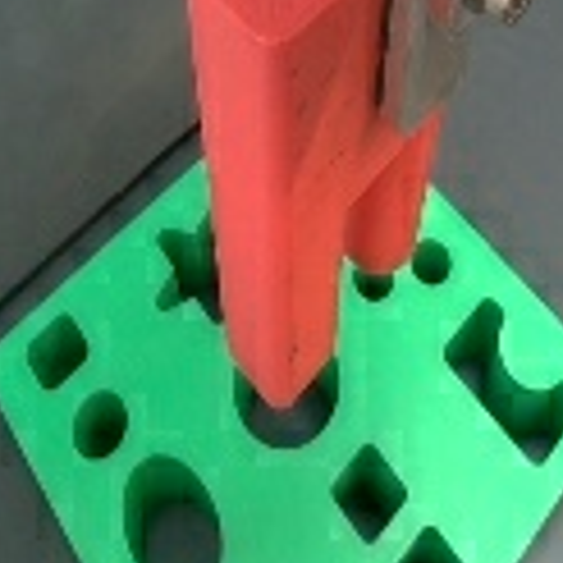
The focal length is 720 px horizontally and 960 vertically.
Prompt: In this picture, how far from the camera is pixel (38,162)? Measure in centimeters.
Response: 43.5 cm.

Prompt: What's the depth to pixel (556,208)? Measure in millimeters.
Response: 449 mm, roughly.

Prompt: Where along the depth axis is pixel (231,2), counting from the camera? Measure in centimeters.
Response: Roughly 11.7 cm from the viewpoint.

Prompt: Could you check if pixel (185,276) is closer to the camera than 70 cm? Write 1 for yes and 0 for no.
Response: 1

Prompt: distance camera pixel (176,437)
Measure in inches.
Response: Roughly 13.9 in from the viewpoint.

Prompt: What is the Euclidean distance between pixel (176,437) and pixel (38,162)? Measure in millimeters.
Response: They're about 167 mm apart.

